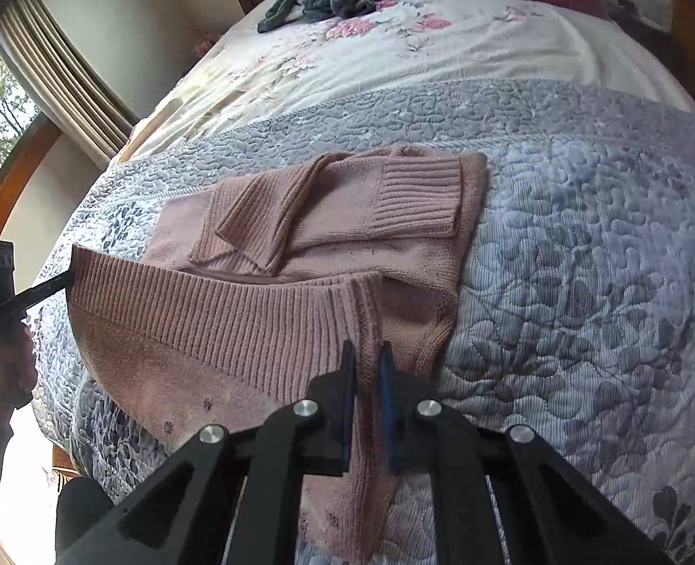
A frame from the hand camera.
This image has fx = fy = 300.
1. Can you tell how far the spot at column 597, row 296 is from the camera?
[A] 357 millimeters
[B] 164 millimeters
B
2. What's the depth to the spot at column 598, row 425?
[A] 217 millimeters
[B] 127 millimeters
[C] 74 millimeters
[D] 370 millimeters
B
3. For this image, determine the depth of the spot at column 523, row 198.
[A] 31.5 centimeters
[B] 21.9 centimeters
B
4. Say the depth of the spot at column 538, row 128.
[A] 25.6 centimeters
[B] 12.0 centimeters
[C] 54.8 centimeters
A
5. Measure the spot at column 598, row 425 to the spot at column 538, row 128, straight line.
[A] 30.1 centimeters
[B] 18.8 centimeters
A
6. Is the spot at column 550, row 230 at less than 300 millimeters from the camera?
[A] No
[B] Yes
B
